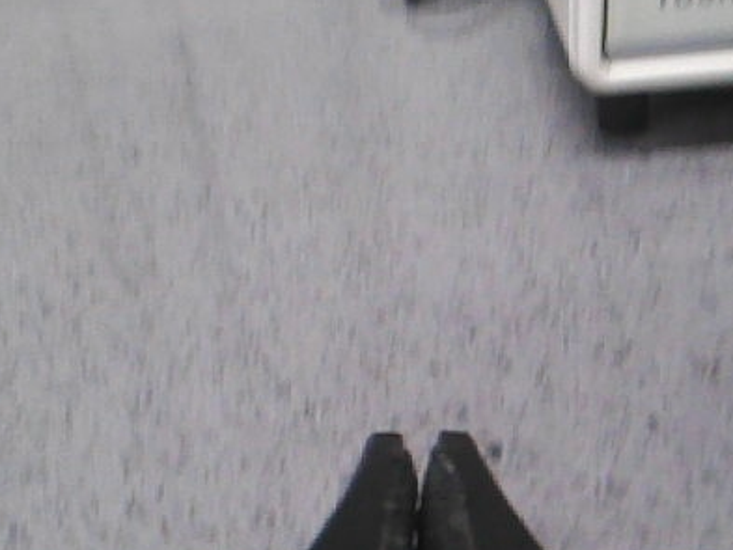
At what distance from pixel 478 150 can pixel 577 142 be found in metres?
0.035

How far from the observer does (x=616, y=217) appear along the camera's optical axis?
0.898ft

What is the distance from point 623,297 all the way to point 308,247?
99 mm

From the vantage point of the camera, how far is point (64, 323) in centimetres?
27.0

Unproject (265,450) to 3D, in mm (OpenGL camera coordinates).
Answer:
(-23, -40, -213)

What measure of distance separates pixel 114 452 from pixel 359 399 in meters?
0.058

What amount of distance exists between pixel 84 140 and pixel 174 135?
1.48 inches

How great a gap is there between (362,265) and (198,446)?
0.079 metres

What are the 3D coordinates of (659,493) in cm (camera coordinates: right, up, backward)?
(5.9, -4.4, -18.5)

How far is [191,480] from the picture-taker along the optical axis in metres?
0.210

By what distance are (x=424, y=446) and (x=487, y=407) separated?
11.0 centimetres

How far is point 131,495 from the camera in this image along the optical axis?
209mm

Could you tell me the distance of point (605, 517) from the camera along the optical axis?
0.599 ft

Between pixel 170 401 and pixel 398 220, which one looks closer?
pixel 170 401

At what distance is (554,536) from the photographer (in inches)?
7.12

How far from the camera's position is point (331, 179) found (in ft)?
1.057

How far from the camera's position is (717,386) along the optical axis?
207 millimetres

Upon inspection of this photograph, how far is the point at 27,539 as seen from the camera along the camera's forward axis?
0.203 metres

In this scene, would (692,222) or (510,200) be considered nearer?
(692,222)

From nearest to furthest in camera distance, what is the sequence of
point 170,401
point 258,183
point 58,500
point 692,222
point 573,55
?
1. point 58,500
2. point 170,401
3. point 692,222
4. point 573,55
5. point 258,183

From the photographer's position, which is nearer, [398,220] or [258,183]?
[398,220]

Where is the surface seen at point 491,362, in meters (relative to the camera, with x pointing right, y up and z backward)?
(0.031, -0.022, -0.227)

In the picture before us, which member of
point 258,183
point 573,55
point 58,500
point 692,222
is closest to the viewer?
point 58,500
